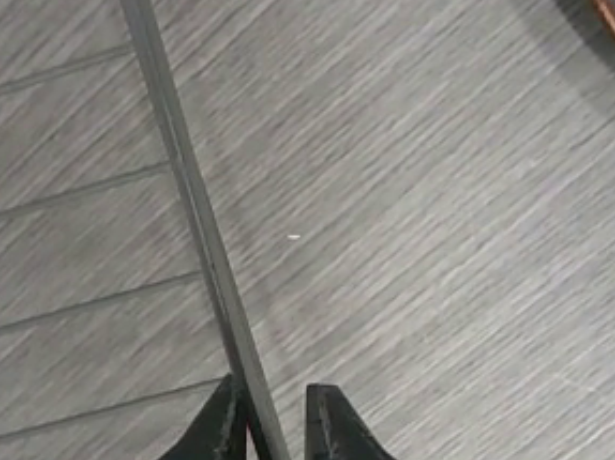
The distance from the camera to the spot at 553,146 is 23 centimeters.
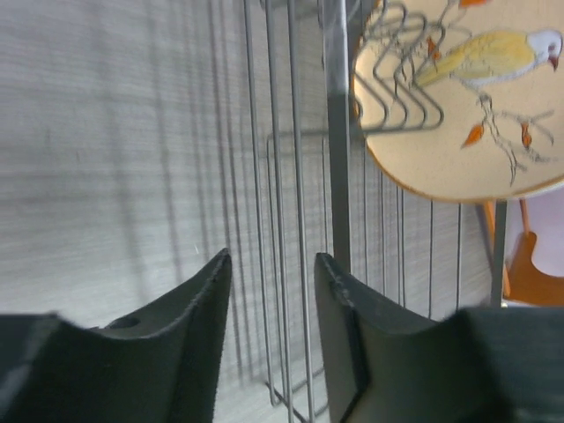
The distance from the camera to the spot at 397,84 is 30 centimeters.
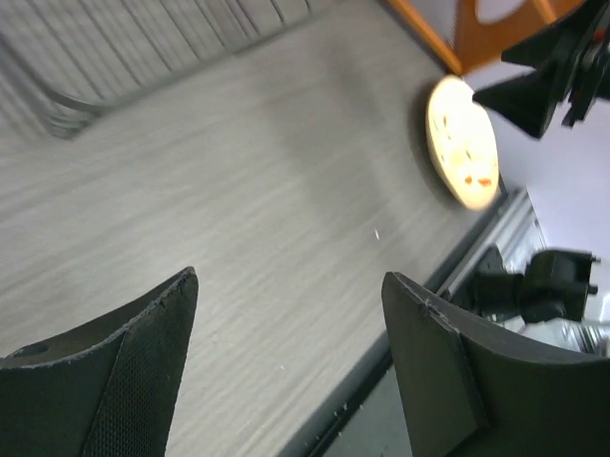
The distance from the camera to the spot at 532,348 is 7 centimeters.
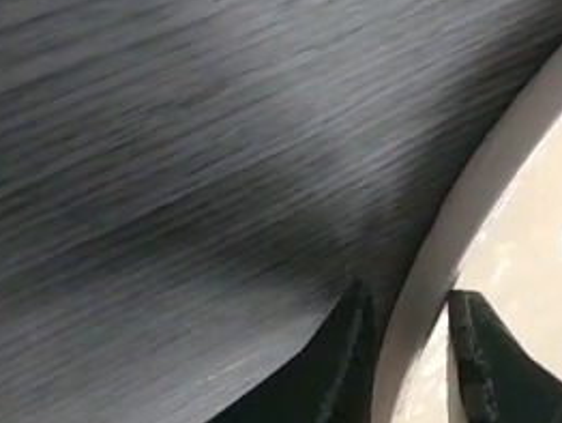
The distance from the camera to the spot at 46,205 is 12 centimeters.
